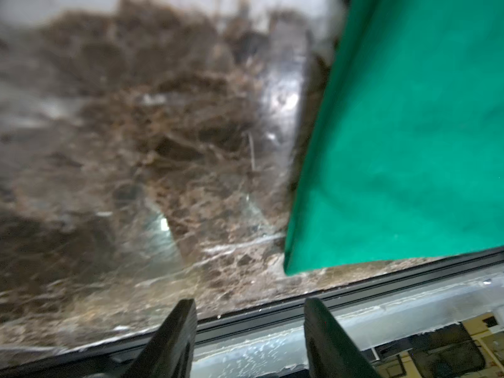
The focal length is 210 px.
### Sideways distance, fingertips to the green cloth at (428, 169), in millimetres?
67 right

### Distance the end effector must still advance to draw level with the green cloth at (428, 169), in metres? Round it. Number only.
0.01

